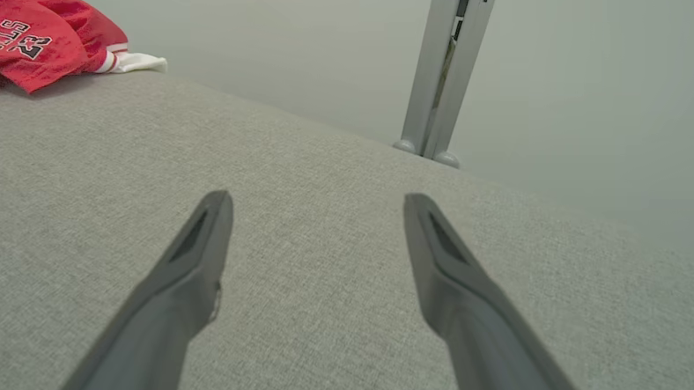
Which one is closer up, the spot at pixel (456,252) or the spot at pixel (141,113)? The spot at pixel (456,252)
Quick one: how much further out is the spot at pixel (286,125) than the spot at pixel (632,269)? 11.0 centimetres
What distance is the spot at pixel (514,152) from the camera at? 65.9 centimetres
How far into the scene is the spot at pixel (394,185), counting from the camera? 35.1 centimetres
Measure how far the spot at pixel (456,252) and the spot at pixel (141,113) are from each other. 37.9 centimetres
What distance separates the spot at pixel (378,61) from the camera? 66.8 centimetres
